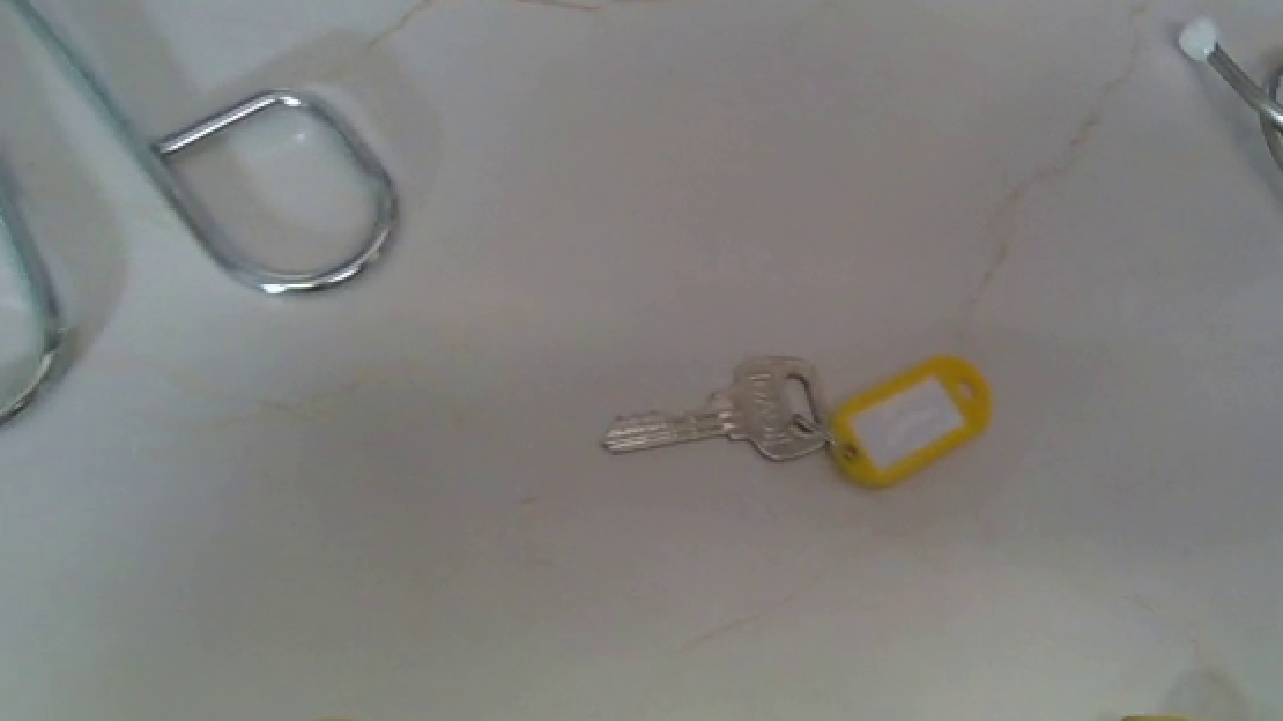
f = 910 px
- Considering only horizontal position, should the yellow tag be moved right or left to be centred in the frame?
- Left
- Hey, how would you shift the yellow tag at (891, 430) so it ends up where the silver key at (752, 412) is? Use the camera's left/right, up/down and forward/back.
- 1.3 inches left; 0.2 inches up; 0.3 inches back
